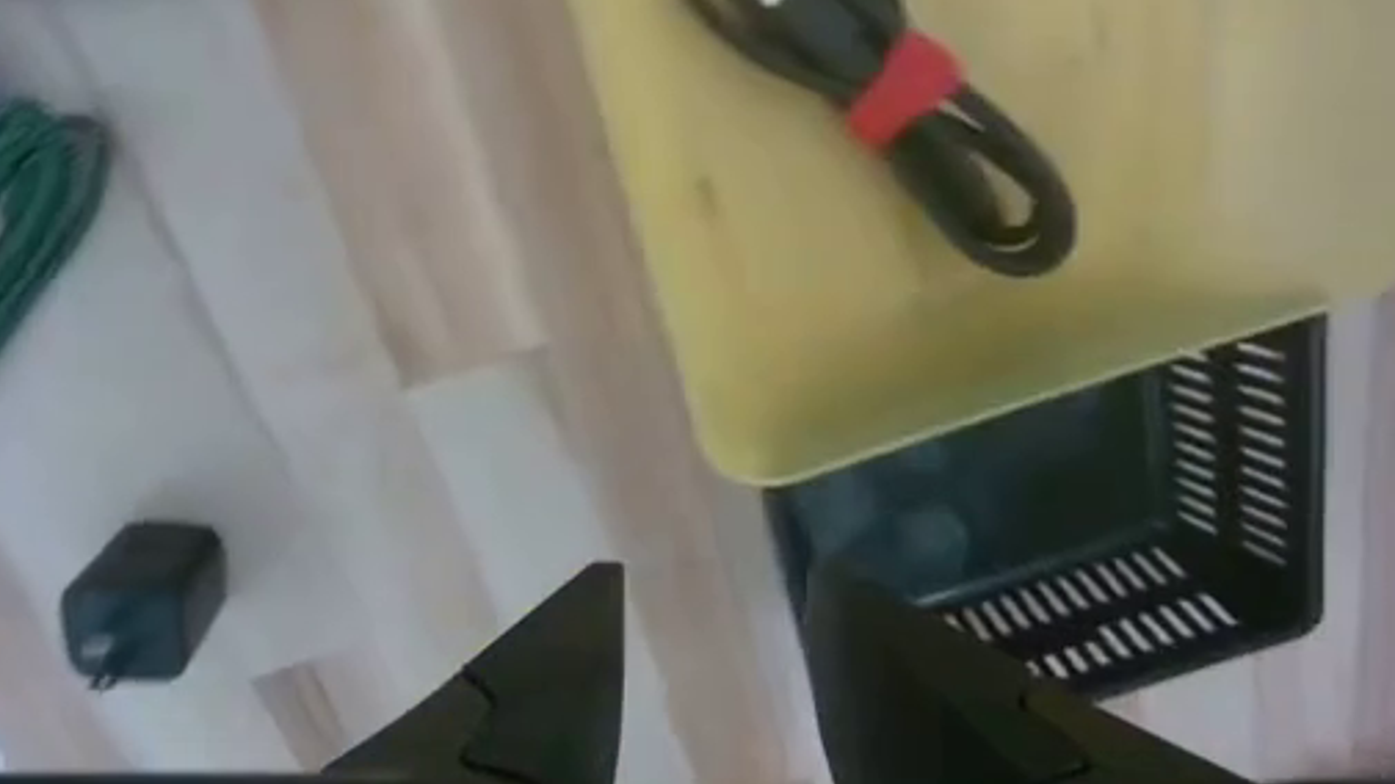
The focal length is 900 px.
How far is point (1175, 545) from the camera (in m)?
0.305
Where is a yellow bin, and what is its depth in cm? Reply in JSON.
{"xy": [1222, 73], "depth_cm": 25.7}
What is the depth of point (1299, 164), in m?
0.240
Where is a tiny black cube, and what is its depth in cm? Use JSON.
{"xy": [142, 600], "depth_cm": 24.3}
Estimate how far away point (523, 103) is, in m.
0.242
